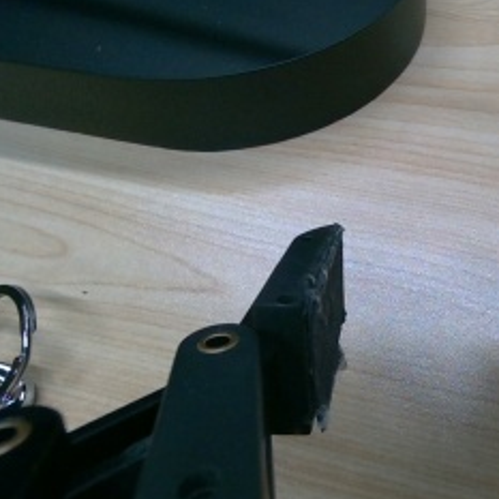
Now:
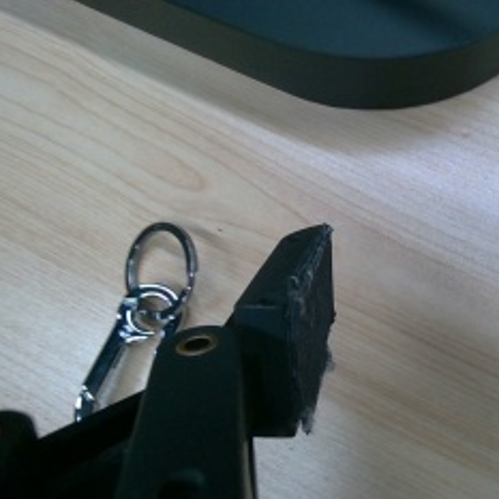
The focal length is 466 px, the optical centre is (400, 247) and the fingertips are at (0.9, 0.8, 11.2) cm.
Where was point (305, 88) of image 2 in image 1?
[177, 135]
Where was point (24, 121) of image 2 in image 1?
out of view
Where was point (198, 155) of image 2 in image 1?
[60, 221]
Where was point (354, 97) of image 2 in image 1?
[229, 132]
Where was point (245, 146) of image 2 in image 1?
[116, 204]
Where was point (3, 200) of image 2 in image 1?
out of view
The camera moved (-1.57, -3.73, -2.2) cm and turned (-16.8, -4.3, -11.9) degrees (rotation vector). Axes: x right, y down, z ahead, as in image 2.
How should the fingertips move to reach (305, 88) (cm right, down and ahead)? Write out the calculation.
In image 1: (177, 135)
Lens distortion: small
With the camera's turn undone = (177, 135) rotated by (16.8, 4.3, 11.9) degrees = (237, -65)
Disparity in y = -65 - 88 = -153 px
Pixels from centre = -65 - 247 = -312 px
Depth = (focal length * move down - pixels from centre * move ahead) / disparity = (466 * (-3.73) - (-312) * (-2.2)) / (-153) = (-1738.18 - 686.4) / (-153) = -2424.58 / (-153) = 15.8 cm
Right of the camera = (x - centre x) * depth / focal length = (305 - 400) * 15.8 / 466 = -3.2 cm
Down from the camera = (y - centre y) * depth / focal length = (88 - 247) * 15.8 / 466 = -5.4 cm
From the fingertips = (right, down, depth) - fingertips = (-3.2, -5.4, 15.8) - (0.9, 0.8, 11.2) = (-4.1, -6.2, 4.6) cm
Would the fingertips close on that exact spot? no
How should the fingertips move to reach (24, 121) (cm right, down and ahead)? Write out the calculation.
In image 1: out of view, so can't triangulate
Depth by eye ~ 16.1 cm
Right of the camera = (x - centre x) * depth / focal length = (24 - 400) * 16.1 / 466 = -13.0 cm
Down from the camera = (y - centre y) * depth / focal length = (121 - 247) * 16.1 / 466 = -4.4 cm
From the fingertips = (right, down, depth) - fingertips = (-13.0, -4.4, 16.1) - (0.9, 0.8, 11.2) = (-13.9, -5.2, 4.9) cm
Would the fingertips close on that exact spot? no
